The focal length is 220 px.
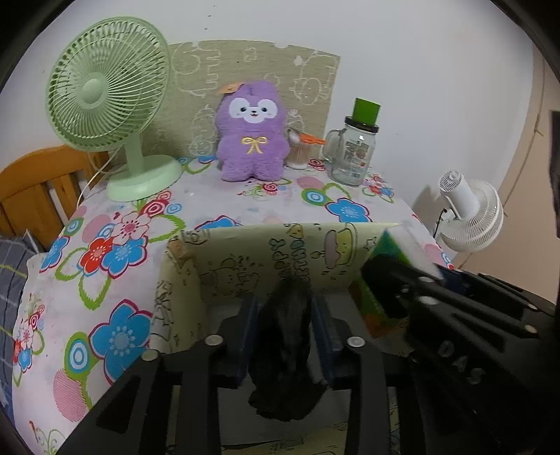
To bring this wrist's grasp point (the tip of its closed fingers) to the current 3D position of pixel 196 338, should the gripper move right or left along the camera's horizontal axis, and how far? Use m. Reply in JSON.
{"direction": "left", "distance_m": 0.061}

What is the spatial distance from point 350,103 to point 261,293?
1.632 ft

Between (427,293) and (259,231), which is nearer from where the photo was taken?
(427,293)

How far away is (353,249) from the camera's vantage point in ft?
0.586

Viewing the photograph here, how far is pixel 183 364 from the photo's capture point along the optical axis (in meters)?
0.062

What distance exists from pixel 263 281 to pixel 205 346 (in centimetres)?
10.8

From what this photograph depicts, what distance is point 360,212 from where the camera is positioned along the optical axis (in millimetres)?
364

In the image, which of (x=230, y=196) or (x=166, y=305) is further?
(x=230, y=196)

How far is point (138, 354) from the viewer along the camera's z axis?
0.151 m

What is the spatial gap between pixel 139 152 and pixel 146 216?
14.8 cm

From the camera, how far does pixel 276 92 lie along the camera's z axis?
368 mm

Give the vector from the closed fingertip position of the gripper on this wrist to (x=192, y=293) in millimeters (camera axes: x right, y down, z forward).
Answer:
(-65, 1, 14)

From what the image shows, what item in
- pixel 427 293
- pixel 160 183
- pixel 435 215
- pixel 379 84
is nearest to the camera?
pixel 427 293

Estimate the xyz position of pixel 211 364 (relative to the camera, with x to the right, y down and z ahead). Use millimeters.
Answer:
(-24, 41, 63)

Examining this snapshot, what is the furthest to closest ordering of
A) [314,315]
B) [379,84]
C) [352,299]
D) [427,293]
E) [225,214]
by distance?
[379,84], [225,214], [352,299], [314,315], [427,293]

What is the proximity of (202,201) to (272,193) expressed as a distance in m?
0.121

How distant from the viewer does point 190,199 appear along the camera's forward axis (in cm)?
33.1

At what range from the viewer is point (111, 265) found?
214 millimetres

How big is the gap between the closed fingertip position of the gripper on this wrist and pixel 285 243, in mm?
45

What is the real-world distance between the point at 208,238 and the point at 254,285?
0.061m

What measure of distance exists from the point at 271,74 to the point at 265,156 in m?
0.212

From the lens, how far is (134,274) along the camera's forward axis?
0.213 meters

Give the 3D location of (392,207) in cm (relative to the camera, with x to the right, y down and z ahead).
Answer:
(22.8, -7.8, 40.2)

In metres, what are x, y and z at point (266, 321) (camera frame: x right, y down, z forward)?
(-0.008, 0.039, 0.105)

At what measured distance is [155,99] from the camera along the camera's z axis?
213 mm

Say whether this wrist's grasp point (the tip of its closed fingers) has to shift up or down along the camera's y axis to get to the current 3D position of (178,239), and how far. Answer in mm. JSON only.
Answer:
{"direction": "up", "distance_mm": 38}

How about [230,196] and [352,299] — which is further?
[230,196]
